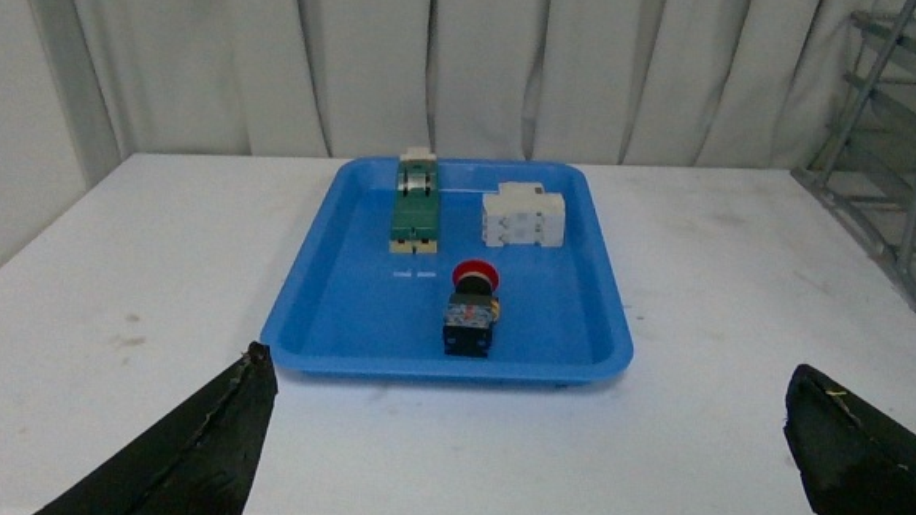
How far from the camera would you say the button at (472, 305) is?
1) 94.6 cm
2) 365.8 cm
3) 48.1 cm
4) 186.0 cm
3) 48.1 cm
